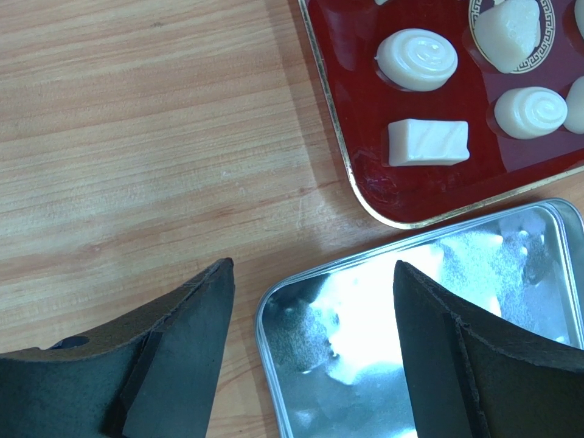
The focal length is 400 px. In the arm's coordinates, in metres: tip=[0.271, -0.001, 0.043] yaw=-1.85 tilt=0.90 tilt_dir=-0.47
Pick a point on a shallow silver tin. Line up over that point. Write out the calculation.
Shallow silver tin: at (514, 265)
Going straight down, the gripper lands at: (294, 263)
Error right in the picture ≈ 0.124 m
Error up in the picture ≈ -0.003 m
Picture right, in the arm's axes = (cos(yaw), sin(yaw)) = (cos(-1.85), sin(-1.85)) = (-0.276, -0.961)
Picture up, in the arm's axes = (-sin(yaw), cos(yaw)) = (0.961, -0.276)
Move = error right * picture right + error up * picture up = 0.124 * (-0.276, -0.961) + (-0.003) * (0.961, -0.276) = (-0.037, -0.118) m
New position = tip + move = (0.271, -0.001) + (-0.037, -0.118) = (0.234, -0.119) m
Distance to move = sqrt((-0.037)^2 + (-0.118)^2) = 0.124 m
Already lined up (within 0.02 m)? 0.124 >= 0.02, so no
